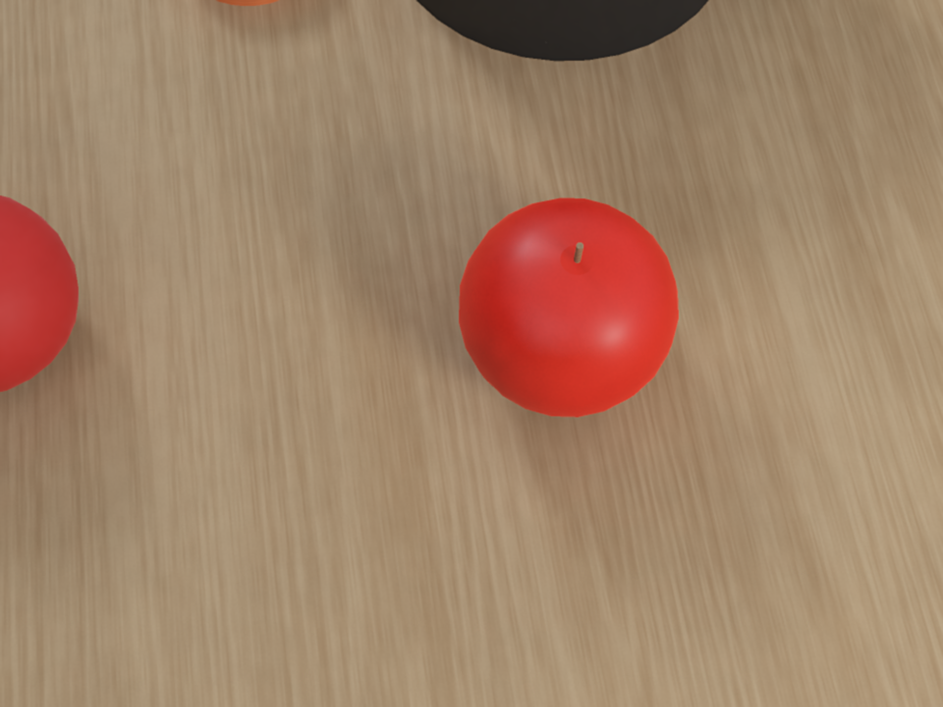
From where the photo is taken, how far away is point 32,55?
22.06 inches

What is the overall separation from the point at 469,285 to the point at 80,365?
161 mm

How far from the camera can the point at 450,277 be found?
1.706 ft

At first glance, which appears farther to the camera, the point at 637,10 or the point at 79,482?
the point at 637,10

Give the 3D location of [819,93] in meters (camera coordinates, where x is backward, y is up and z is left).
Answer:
(-0.559, 0.113, -0.152)

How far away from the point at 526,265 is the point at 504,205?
0.10 m

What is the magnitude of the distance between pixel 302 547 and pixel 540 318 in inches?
4.95

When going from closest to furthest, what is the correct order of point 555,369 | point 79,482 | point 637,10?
point 555,369, point 79,482, point 637,10

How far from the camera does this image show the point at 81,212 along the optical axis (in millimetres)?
529

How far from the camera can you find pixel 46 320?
1.506ft

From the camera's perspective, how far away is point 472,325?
1.492 ft

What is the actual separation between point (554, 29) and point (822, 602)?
0.26 m

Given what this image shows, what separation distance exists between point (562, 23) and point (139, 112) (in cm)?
18.4

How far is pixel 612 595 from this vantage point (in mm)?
468

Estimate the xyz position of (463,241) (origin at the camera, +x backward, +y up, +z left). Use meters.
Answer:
(-0.527, 0.046, 0.003)

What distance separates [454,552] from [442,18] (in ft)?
0.79

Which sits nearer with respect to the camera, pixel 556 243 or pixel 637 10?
pixel 556 243

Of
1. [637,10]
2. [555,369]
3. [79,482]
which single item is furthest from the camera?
[637,10]

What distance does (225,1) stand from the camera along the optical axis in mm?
572

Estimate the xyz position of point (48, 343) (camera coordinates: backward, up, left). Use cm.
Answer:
(-46.5, 0.4, 15.4)

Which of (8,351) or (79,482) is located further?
(79,482)

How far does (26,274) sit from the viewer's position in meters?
0.45

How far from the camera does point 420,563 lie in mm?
472
